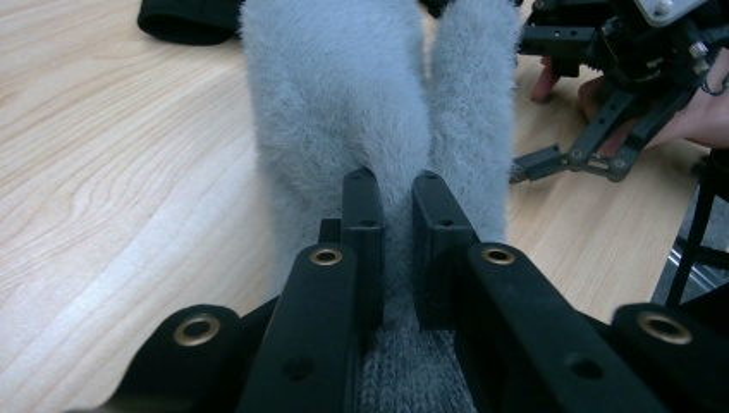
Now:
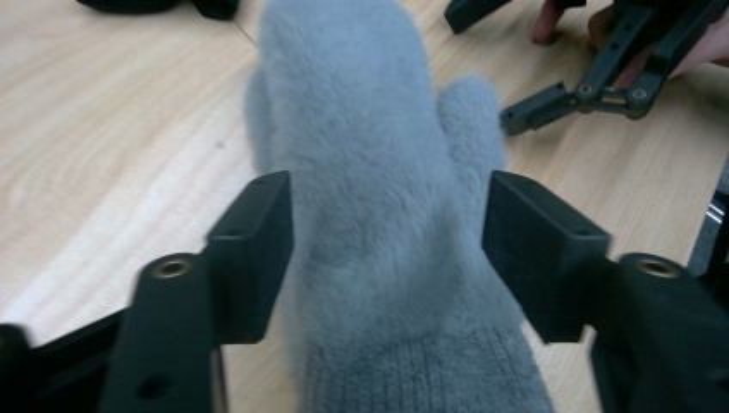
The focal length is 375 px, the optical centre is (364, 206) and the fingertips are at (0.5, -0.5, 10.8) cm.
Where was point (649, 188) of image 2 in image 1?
[621, 237]
